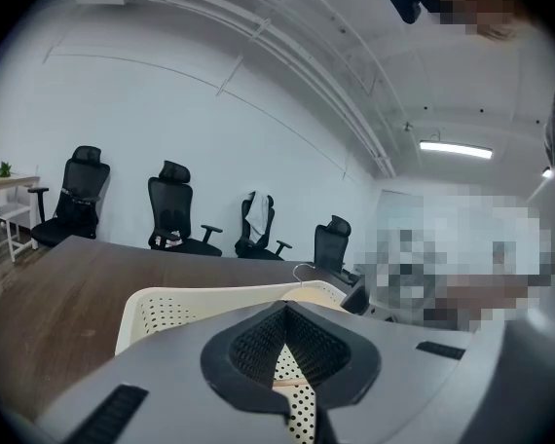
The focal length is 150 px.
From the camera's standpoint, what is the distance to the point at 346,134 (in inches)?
99.36

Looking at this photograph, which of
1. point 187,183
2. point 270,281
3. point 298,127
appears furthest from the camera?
point 298,127

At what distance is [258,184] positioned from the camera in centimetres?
186.9

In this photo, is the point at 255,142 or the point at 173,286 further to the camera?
the point at 255,142

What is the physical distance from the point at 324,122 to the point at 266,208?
1.838 m

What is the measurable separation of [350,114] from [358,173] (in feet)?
4.781

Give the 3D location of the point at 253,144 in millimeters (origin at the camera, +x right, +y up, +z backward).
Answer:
(-300, 966, -1717)

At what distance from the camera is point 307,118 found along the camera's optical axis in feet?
6.567

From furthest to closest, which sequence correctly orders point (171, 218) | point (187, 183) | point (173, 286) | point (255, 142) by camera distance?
point (255, 142)
point (187, 183)
point (171, 218)
point (173, 286)

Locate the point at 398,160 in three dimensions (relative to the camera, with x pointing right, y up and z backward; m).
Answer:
(3.033, 1.603, -2.923)

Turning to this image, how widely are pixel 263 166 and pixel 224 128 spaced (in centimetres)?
65.7

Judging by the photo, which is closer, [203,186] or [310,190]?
[203,186]

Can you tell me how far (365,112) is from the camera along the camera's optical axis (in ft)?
7.700

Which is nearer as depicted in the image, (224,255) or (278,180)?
(224,255)

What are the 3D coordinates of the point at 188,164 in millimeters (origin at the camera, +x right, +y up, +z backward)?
(-961, 631, -1412)

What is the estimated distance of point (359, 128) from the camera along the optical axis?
1986 millimetres

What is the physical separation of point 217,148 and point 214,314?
5.748ft

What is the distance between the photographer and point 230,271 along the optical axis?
528mm

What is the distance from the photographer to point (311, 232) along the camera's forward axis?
2.488 m

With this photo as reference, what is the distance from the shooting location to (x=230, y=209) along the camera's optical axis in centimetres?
175.5

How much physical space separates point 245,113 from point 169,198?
1.308 metres

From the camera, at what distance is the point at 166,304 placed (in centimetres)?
14.6

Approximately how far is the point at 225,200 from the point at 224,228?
1.135 feet
